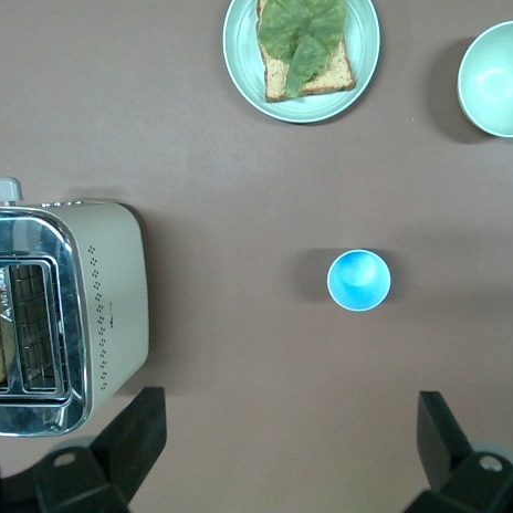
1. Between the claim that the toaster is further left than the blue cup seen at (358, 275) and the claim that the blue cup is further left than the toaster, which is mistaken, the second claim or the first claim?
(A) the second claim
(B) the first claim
(A) the second claim
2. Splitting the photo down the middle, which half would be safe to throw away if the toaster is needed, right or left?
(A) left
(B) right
(B) right
